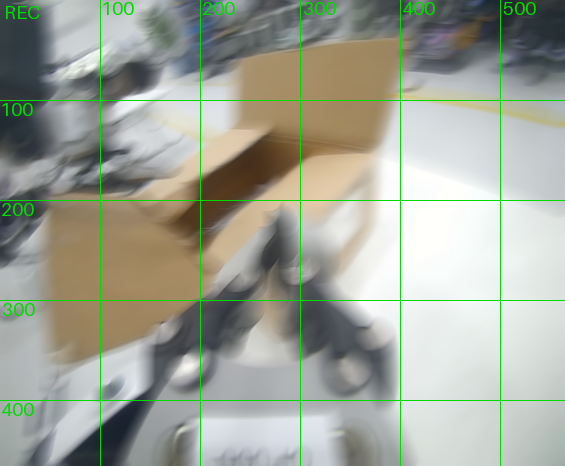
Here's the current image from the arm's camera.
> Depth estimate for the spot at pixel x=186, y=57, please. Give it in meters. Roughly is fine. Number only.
5.1
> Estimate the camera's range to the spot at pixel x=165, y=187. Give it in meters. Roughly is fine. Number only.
0.3
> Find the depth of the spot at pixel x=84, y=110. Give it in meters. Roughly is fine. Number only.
0.2
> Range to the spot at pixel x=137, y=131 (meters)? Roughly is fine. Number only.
3.6
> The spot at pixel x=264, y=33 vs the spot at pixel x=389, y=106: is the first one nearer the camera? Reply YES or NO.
NO
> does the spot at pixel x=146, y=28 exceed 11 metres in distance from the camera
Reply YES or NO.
NO
